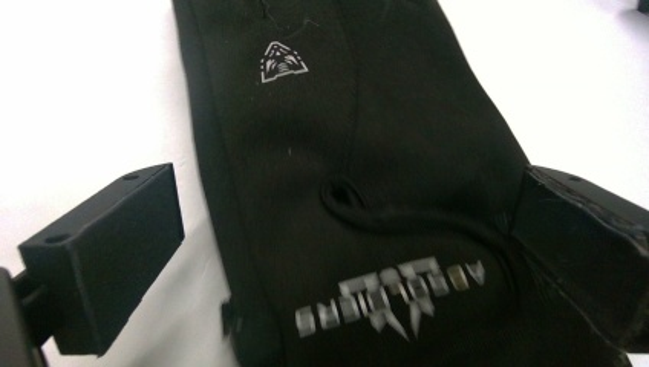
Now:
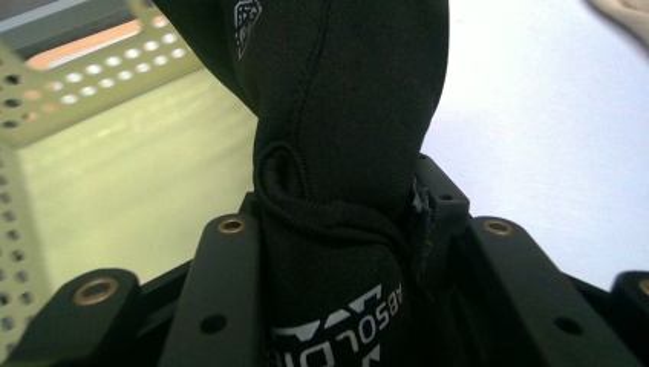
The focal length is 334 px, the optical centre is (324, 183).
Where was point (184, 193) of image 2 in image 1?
out of view
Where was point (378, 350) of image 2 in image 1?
moved
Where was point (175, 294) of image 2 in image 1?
on the gripper
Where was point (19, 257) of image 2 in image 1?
out of view
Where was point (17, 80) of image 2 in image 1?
out of view
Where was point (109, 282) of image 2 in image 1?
on the gripper
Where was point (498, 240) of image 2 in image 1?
on the gripper
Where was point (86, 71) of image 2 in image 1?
out of view
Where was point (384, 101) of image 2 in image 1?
moved
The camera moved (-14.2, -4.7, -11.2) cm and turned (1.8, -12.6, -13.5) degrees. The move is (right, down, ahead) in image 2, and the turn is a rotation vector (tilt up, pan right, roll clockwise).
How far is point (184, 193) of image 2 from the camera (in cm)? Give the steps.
Same point in image 1: out of view, so can't triangulate
Estimated depth ≈ 24.3 cm
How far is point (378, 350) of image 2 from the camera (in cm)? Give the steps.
Same point in image 1: it moved, so can't triangulate
Estimated depth ≈ 7.7 cm
